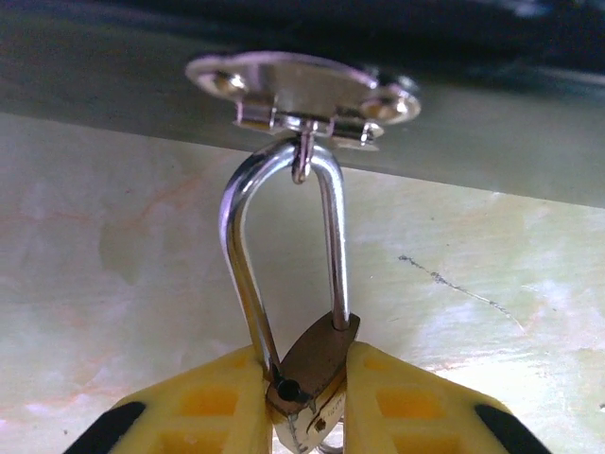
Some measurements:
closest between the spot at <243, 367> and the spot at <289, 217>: The spot at <243, 367>
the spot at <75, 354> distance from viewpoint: 0.118 m
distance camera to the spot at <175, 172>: 0.115 m
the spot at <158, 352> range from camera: 0.118 m
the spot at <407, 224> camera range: 0.114 m
